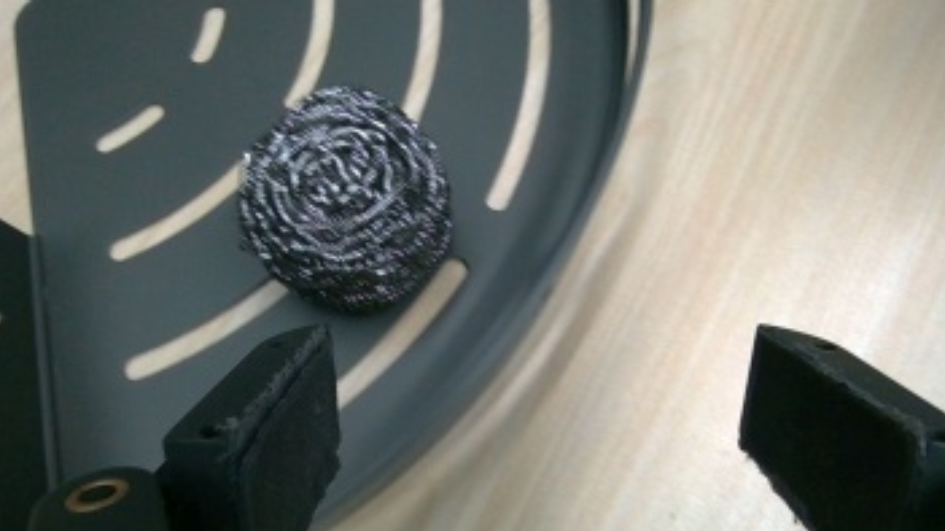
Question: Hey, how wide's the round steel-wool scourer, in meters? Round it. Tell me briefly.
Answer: In reality, the round steel-wool scourer is 0.06 m wide.

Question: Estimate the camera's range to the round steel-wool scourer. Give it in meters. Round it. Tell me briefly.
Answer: From where the picture was taken, the round steel-wool scourer is about 0.15 m away.

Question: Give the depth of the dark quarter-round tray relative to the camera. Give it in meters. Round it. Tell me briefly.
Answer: Looking through the camera, the dark quarter-round tray is about 0.21 m away.

